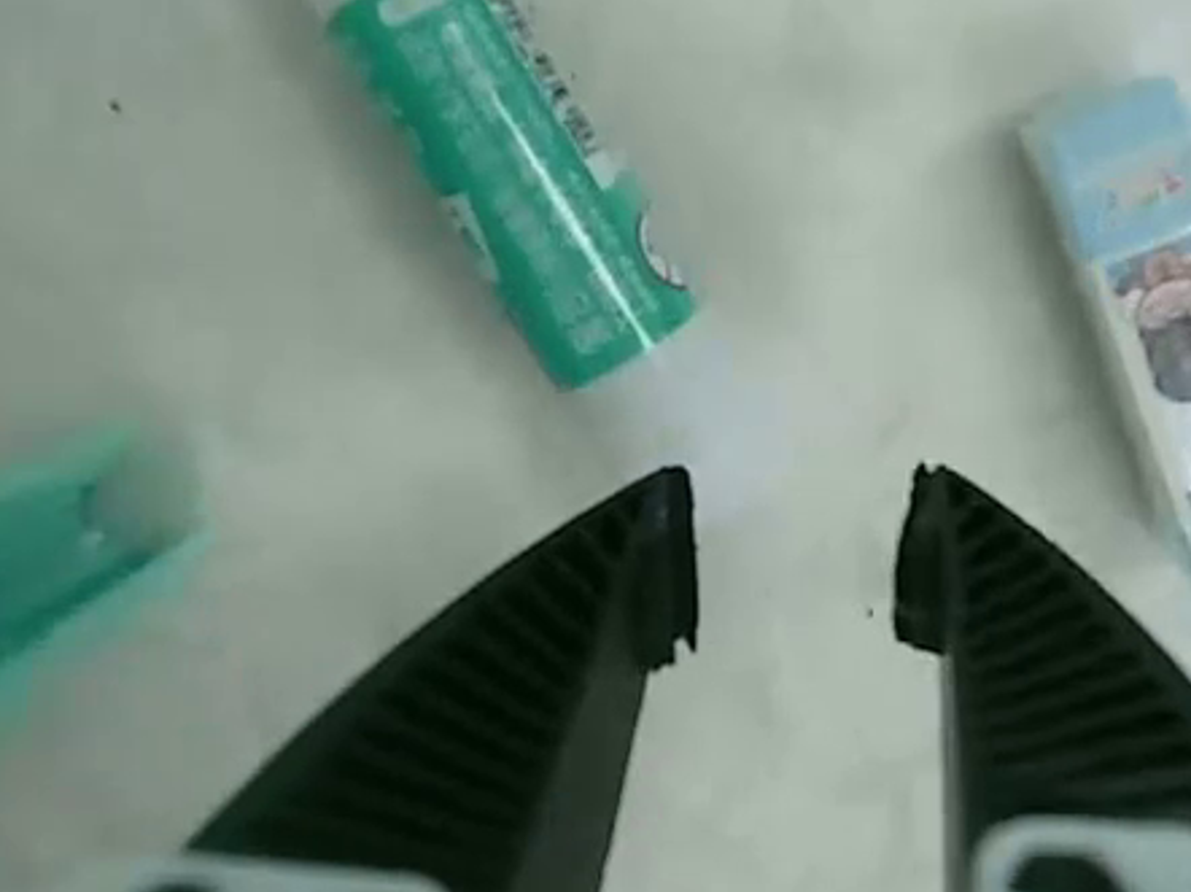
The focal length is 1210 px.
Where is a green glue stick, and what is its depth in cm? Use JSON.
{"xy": [505, 149], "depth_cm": 12.7}
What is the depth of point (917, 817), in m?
0.163
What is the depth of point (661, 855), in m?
0.163
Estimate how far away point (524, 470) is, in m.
0.151
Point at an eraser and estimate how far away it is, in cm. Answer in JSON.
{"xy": [1160, 327], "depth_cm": 13.3}
